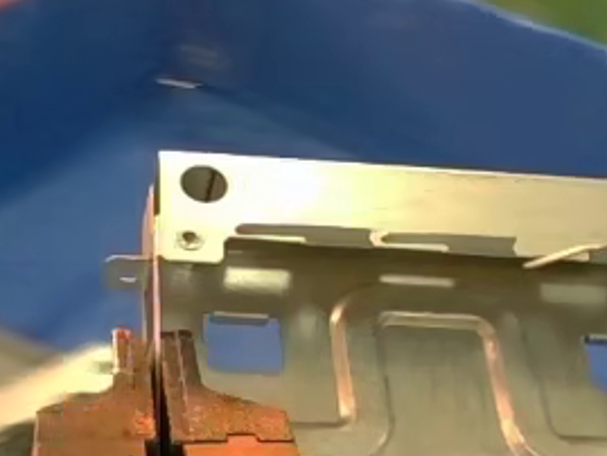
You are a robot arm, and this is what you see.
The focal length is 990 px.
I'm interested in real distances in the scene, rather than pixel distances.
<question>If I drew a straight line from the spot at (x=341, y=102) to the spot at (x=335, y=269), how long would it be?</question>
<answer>31.9 cm</answer>
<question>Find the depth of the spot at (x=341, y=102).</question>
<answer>50.2 cm</answer>
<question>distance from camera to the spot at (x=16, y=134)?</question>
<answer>42.3 cm</answer>
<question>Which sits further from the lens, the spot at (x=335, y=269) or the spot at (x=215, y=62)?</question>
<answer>the spot at (x=215, y=62)</answer>
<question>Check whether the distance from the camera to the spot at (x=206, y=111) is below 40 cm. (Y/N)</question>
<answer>N</answer>
